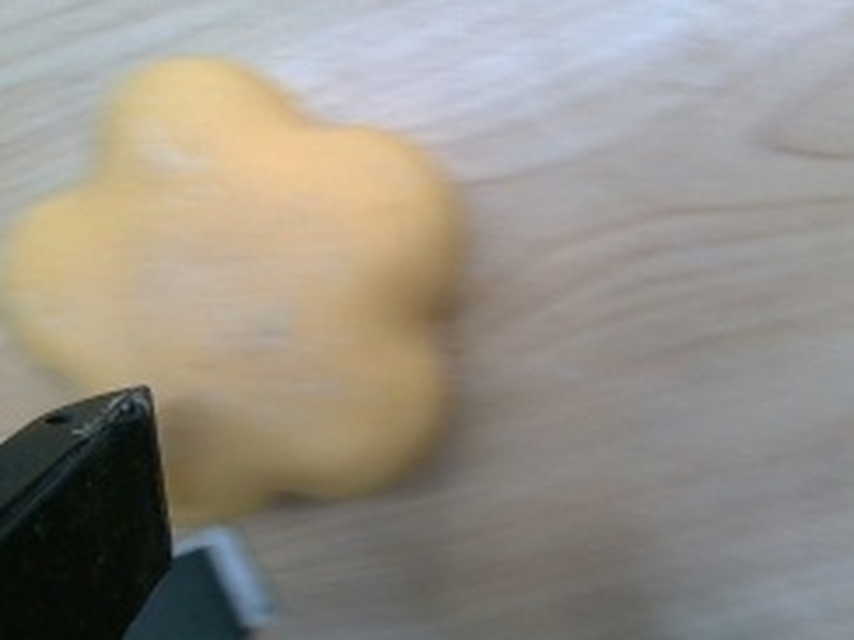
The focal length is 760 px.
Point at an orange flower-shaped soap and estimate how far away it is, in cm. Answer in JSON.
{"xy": [232, 274], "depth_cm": 9.6}
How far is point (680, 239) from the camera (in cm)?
12.3
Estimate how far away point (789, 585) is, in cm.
13.1
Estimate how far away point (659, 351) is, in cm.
12.6
